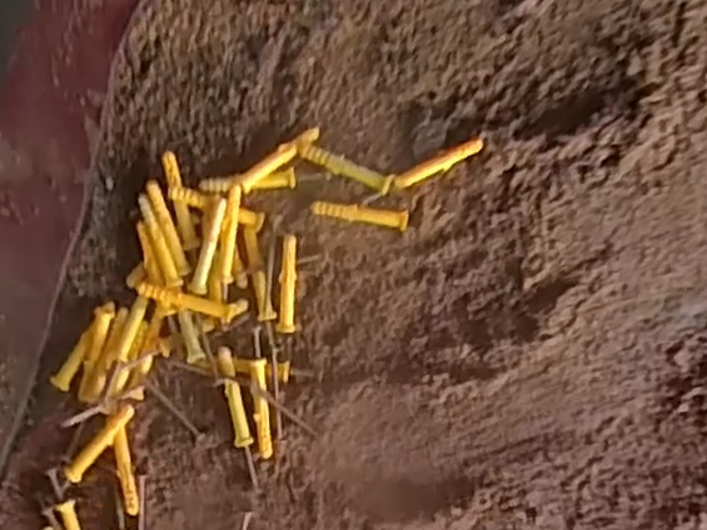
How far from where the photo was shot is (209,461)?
0.540 m

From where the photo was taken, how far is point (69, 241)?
1.771ft

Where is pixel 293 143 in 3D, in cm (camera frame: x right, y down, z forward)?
(-3.5, -7.1, 54.1)

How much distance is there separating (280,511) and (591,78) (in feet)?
1.023

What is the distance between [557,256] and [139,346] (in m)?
0.250

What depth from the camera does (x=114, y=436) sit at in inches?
20.91

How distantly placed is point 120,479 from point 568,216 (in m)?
0.302

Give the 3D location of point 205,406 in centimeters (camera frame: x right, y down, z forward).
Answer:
(-8.7, 8.3, 54.3)

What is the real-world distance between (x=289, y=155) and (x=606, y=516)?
28.0 centimetres

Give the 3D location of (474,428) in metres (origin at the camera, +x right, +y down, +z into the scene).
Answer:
(0.071, 0.096, 0.542)

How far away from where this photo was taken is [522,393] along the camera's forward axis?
54.1cm

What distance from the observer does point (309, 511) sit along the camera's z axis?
533 millimetres

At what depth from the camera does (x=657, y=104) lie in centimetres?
53.5

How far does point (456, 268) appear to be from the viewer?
54.8 cm

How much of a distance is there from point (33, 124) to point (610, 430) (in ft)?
1.249

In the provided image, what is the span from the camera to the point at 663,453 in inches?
21.15

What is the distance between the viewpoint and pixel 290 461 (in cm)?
53.4

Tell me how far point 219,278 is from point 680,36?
0.307 metres
